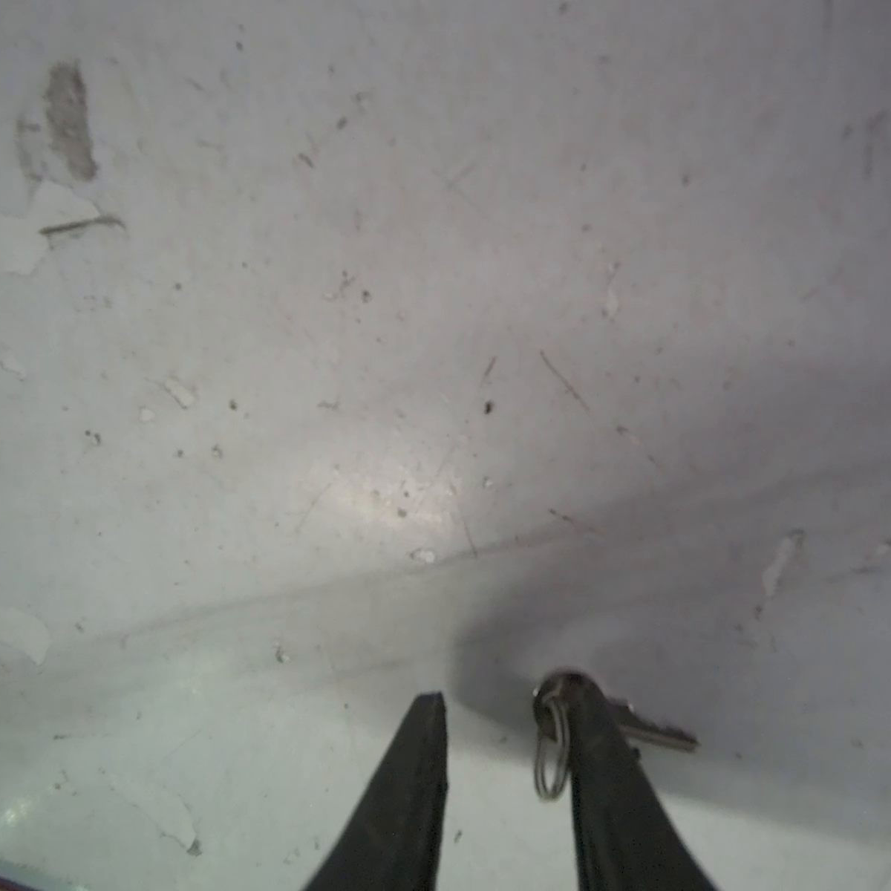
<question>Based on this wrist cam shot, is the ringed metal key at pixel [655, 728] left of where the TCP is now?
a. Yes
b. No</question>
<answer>b</answer>
